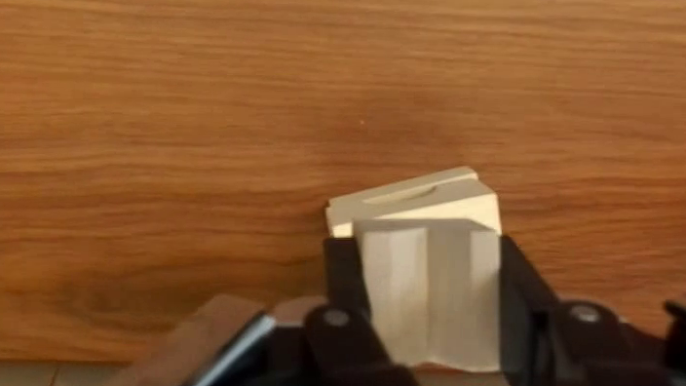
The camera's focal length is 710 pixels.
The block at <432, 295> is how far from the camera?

roughly 6.7 inches

